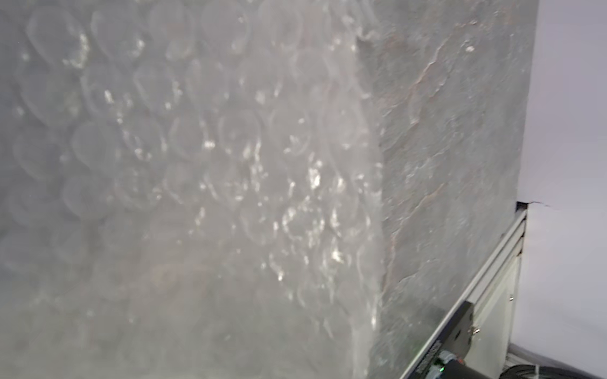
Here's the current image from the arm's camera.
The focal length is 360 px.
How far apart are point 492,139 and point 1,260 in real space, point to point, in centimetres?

That's roughly 37.4 centimetres.

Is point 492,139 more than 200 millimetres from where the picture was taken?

yes

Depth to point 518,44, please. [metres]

That's 0.357 metres.

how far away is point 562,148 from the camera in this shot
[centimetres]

Looks like 43.8 centimetres.

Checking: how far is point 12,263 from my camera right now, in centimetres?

I'd say 10.2 centimetres.

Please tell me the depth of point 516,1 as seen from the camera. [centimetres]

The camera is 33.1 centimetres from point 516,1.

